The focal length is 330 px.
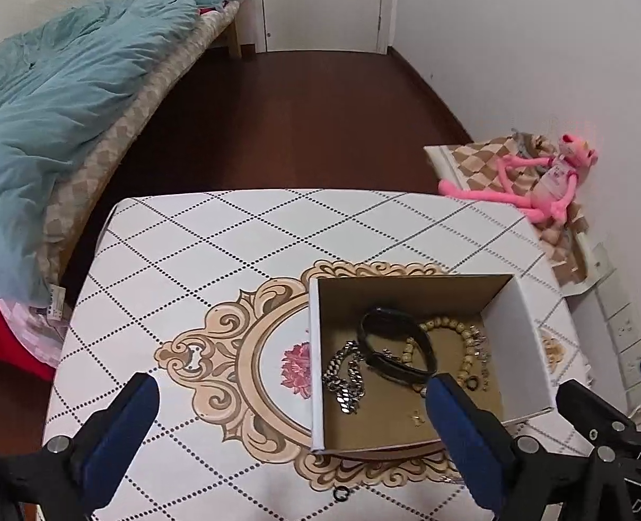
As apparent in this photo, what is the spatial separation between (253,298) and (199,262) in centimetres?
7.4

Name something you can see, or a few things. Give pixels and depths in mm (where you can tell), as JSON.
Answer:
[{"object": "open cardboard box", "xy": [521, 318], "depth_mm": 232}, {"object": "table", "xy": [193, 260], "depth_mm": 323}, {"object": "small black ring", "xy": [341, 493]}, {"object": "silver chain", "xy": [347, 382]}, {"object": "black band", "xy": [394, 350]}, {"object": "blue quilt", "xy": [2, 143]}]

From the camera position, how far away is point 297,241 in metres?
0.345

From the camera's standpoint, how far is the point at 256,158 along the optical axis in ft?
3.792

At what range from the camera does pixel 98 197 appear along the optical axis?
49.3 centimetres

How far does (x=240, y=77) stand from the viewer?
1.644 metres

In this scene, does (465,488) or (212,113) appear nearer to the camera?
(465,488)

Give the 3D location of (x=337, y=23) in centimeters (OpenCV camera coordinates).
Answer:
(16.2, -164.5, 182.3)

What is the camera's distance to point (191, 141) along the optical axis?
122.3 centimetres

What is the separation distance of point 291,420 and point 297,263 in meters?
0.154

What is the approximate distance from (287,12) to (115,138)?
1.894m

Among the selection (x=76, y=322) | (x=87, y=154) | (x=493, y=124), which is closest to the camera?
(x=76, y=322)

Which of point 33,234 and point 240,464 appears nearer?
point 240,464

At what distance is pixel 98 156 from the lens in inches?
18.38

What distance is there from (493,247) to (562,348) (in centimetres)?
14.8

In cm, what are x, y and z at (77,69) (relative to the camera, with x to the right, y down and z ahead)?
(-47.8, -40.5, 43.9)

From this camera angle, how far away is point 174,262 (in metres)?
0.321

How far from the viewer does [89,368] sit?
0.790ft
